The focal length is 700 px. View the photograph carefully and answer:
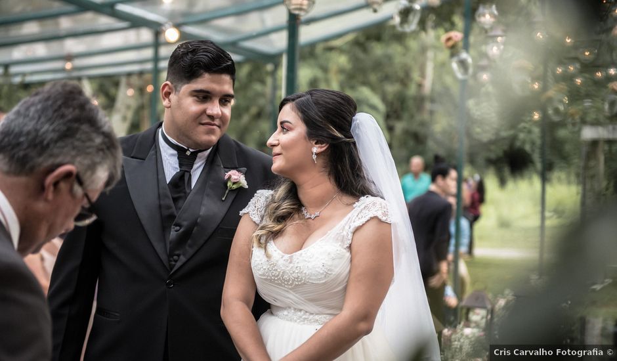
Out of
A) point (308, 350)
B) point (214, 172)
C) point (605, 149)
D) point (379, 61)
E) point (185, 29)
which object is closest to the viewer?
point (605, 149)

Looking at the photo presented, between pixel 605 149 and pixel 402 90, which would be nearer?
pixel 605 149

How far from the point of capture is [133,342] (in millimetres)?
2969

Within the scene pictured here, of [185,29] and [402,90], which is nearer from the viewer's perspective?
[185,29]

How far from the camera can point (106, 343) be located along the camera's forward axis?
2.98 meters

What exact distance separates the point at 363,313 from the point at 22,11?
6672 mm

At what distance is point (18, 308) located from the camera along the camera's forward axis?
149cm

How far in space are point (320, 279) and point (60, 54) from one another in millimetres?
9122

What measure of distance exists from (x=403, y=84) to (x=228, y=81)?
20.9 meters

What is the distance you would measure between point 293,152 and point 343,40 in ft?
63.4

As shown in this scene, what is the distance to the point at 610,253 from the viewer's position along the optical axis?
101 centimetres

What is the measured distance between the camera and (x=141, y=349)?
117 inches

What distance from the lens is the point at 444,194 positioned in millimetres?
8703

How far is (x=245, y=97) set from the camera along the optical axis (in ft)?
61.1

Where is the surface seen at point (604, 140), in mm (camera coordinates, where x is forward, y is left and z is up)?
(1032, -436, 58)

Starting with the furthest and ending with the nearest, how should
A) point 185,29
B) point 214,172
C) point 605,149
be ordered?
point 185,29 → point 214,172 → point 605,149

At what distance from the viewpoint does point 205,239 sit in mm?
2988

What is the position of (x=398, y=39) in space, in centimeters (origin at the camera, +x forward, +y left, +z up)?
(2267, -290, 455)

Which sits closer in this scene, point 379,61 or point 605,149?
point 605,149

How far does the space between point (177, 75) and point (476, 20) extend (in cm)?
379

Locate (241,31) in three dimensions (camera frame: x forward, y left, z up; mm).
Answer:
(8773, 842, 1861)

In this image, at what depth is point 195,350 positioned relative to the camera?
299 cm

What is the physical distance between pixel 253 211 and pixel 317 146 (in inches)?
15.8
